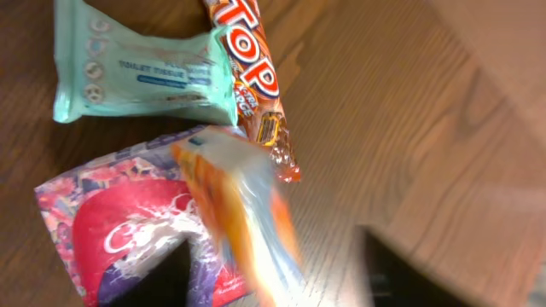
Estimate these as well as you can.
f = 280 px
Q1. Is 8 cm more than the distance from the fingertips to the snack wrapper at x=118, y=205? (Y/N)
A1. N

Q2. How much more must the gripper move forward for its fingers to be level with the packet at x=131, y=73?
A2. I'd say 12 cm.

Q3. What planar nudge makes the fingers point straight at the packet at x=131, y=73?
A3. Needs 9 cm to the left and 4 cm up to point at the packet at x=131, y=73.

